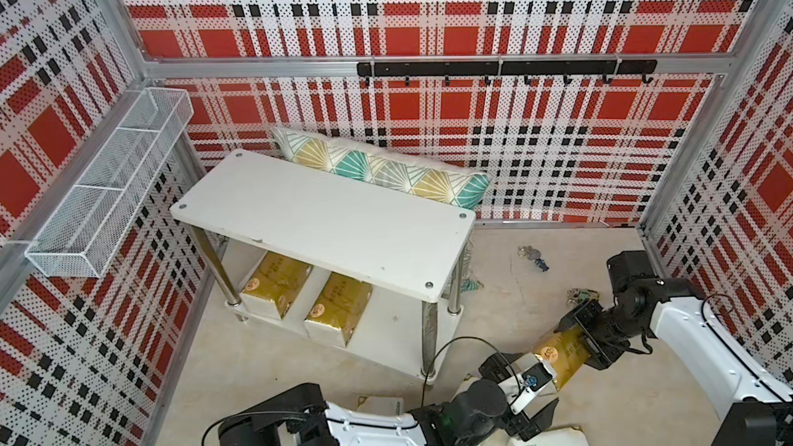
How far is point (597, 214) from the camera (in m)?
1.259
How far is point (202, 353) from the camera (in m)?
0.994
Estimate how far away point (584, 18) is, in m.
0.865
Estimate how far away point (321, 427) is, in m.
0.492
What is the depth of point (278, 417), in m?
0.483
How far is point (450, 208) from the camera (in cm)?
78.1
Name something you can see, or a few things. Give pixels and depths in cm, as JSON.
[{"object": "geometric patterned pillow", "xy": [456, 187], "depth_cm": 78.3}, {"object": "white wire mesh basket", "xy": [82, 235], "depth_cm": 70.2}, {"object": "white two-tier shelf", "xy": [376, 271], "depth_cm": 69.4}]
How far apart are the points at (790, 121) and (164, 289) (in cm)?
129.4
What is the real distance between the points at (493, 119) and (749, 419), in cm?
80.0
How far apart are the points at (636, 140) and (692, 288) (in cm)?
60.0
